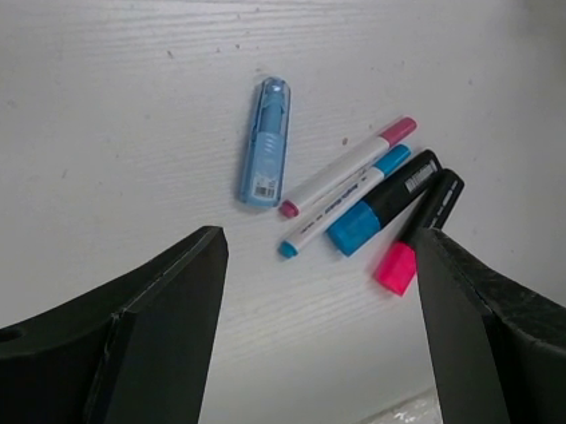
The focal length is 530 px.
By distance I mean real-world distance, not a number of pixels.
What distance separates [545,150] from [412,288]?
0.608 ft

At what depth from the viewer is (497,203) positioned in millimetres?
433

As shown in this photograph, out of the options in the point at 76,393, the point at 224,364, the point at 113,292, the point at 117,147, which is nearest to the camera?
the point at 76,393

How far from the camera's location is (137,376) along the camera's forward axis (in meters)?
0.090

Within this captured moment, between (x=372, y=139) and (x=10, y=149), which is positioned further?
(x=372, y=139)

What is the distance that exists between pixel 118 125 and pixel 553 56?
38.0 cm

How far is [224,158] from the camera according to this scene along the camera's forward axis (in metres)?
0.340

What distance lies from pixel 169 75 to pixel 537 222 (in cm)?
33.9

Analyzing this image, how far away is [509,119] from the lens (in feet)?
1.417

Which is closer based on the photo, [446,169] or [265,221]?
[265,221]

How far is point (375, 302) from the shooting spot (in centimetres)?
39.2

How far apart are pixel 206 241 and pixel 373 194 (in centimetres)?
25.4

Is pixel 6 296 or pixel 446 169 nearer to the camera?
pixel 6 296

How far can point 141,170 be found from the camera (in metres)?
0.322

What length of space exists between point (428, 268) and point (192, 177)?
0.231 m

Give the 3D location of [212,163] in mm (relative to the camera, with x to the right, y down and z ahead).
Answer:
(-44, -31, 337)

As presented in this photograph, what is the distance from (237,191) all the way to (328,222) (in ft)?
0.215

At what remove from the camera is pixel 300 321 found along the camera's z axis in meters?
0.369

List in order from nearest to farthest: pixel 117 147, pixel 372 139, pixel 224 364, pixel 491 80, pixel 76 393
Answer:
pixel 76 393 < pixel 117 147 < pixel 224 364 < pixel 372 139 < pixel 491 80

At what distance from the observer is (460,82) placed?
0.409 m

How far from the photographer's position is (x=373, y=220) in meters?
0.368

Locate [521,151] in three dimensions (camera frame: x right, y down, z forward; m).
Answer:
(0.210, -0.053, 0.440)

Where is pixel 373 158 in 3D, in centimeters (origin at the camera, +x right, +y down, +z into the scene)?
(6.6, -3.9, 37.3)
